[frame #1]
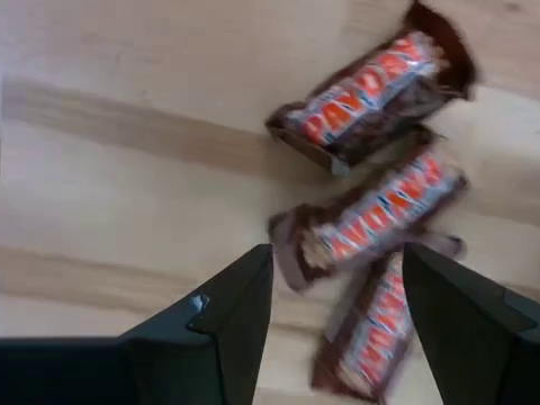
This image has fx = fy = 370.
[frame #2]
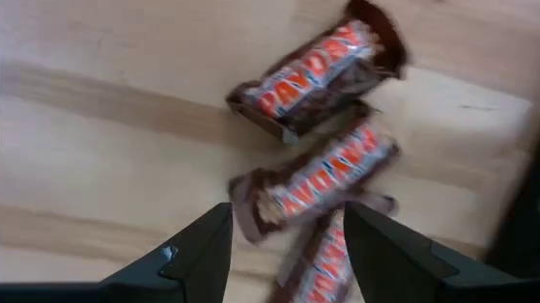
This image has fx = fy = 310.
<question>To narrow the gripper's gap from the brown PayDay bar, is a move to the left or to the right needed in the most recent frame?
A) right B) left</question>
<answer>A</answer>
